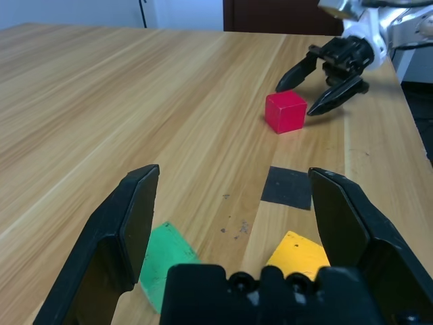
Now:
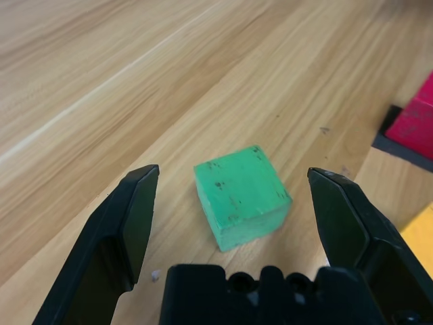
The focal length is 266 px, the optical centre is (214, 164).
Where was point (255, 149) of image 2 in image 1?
[166, 225]
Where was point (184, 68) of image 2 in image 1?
[111, 171]
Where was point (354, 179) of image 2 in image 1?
[251, 228]
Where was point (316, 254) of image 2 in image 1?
hidden
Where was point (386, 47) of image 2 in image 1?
[261, 126]
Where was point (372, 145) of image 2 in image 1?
[261, 199]
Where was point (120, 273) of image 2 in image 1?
on the gripper
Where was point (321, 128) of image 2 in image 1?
[223, 196]
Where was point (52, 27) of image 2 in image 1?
out of view
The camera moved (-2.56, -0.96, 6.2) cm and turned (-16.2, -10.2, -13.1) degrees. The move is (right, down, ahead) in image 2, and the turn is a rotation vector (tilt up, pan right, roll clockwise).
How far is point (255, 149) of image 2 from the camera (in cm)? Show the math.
Same point in image 1: (166, 225)
Lens distortion: small
Corrected for the turn = (166, 225) rotated by (16.2, 10.2, 13.1) degrees = (211, 142)
Parallax in x = 211 - 255 = -44 px
Pixels from centre = 211 - 214 = -3 px
Depth = (focal length * move right - pixels from centre * move ahead) / parallax = (266 * (-2.56) - (-3) * 6.2) / (-44) = (-680.96 - (-18.6)) / (-44) = -662.36 / (-44) = 15.1 cm
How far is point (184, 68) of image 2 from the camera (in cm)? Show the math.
Same point in image 1: (111, 171)
Lens distortion: small
Corrected for the turn = (111, 171) rotated by (16.2, 10.2, 13.1) degrees = (169, 78)
Parallax in x = 169 - 184 = -15 px
Pixels from centre = 169 - 214 = -45 px
Depth = (focal length * move right - pixels from centre * move ahead) / parallax = (266 * (-2.56) - (-45) * 6.2) / (-15) = (-680.96 - (-279)) / (-15) = -401.96 / (-15) = 26.8 cm
